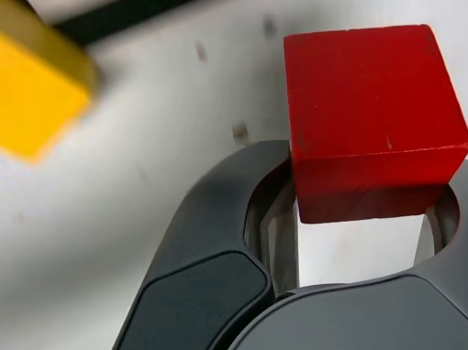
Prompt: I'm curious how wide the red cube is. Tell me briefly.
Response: About 3.9 centimetres.

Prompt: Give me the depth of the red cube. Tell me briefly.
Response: About 8.2 centimetres.

